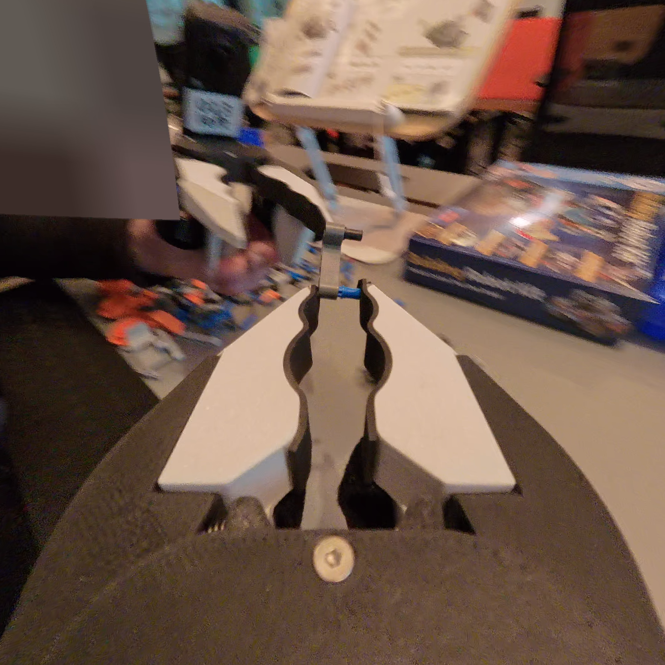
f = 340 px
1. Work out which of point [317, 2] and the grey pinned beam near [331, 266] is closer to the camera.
grey pinned beam near [331, 266]
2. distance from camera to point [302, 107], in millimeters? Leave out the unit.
419
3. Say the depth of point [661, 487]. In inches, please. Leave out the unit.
8.7
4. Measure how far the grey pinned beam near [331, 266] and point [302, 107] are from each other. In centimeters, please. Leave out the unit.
37.7
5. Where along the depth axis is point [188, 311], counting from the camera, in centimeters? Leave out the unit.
40.1
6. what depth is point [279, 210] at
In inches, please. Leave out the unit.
9.5
